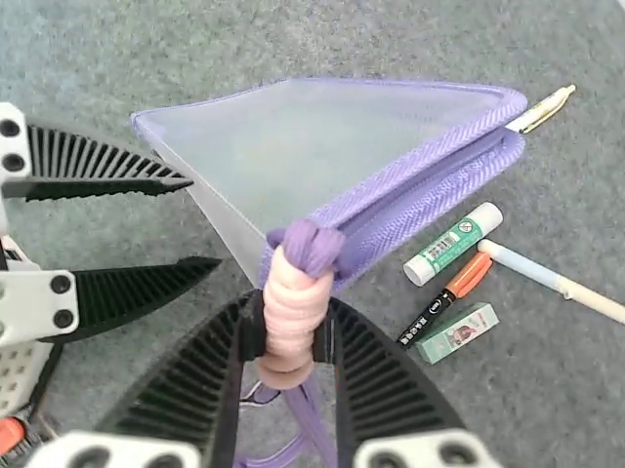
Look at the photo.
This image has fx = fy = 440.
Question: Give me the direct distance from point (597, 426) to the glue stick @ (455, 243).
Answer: ~173 mm

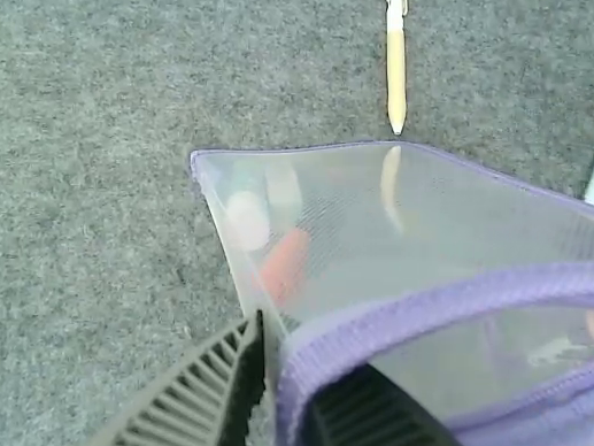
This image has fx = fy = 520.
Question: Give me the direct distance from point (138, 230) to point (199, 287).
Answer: ~45 mm

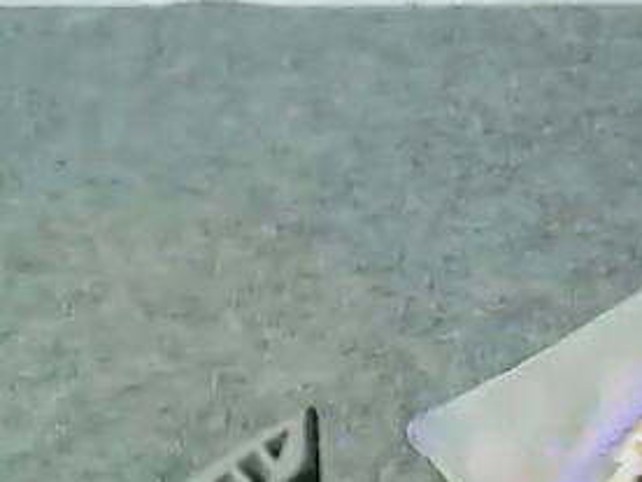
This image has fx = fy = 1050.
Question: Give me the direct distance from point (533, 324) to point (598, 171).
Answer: ~100 mm

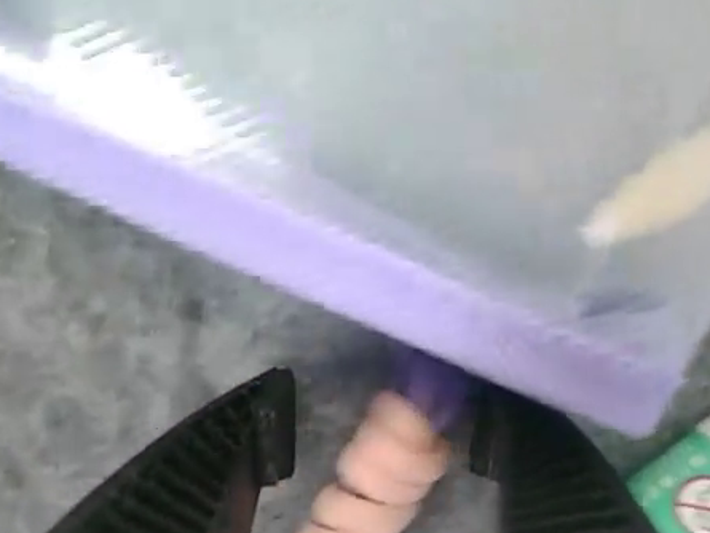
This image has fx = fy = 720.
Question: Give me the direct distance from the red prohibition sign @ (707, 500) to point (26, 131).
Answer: ~120 mm

